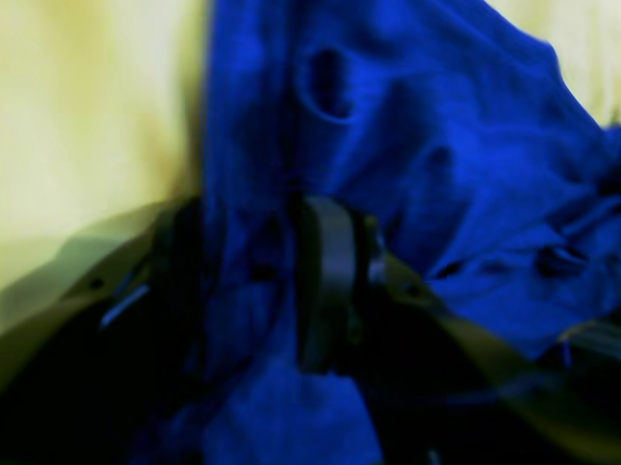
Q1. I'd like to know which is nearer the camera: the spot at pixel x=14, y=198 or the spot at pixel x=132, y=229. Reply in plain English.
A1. Between the spot at pixel x=14, y=198 and the spot at pixel x=132, y=229, the one that comes first in depth is the spot at pixel x=14, y=198.

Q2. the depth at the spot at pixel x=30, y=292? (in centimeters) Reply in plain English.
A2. The distance from the camera to the spot at pixel x=30, y=292 is 9.1 centimetres.

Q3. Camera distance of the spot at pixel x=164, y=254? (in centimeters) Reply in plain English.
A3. The z-distance from the camera to the spot at pixel x=164, y=254 is 8.7 centimetres.

